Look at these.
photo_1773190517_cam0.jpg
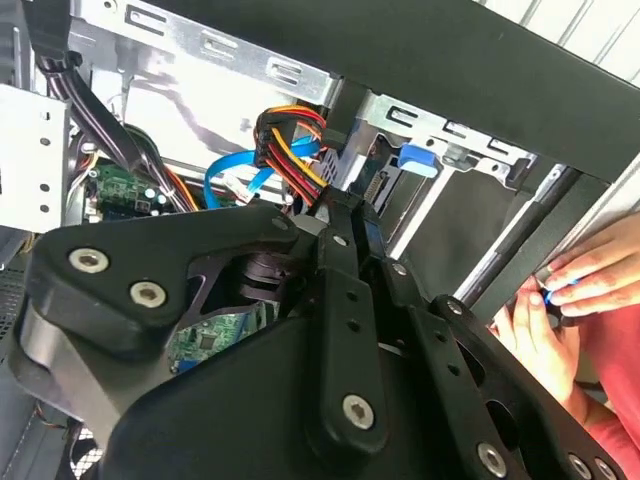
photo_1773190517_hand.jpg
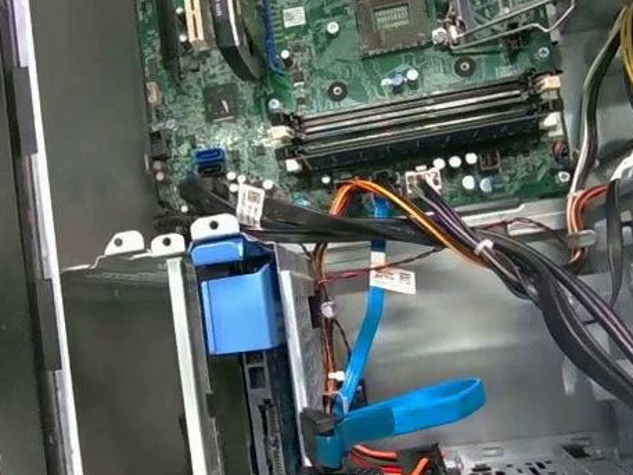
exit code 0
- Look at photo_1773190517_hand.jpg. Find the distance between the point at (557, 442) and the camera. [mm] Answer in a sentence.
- I'd estimate 316mm.
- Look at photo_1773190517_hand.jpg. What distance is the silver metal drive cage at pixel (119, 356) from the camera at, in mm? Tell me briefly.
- Maybe 268mm.
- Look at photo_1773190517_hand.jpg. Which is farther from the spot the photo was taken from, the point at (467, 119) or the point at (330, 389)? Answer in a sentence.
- The point at (467, 119) is the farther one.
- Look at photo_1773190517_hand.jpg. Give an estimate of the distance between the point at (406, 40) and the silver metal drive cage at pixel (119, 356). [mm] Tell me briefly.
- About 242mm.
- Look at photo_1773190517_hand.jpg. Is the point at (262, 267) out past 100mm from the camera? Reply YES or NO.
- YES
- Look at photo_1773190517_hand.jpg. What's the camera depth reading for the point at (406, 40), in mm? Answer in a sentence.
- The point at (406, 40) sits about 336mm away.
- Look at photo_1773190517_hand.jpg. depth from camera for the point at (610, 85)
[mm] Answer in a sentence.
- It's 324mm away.
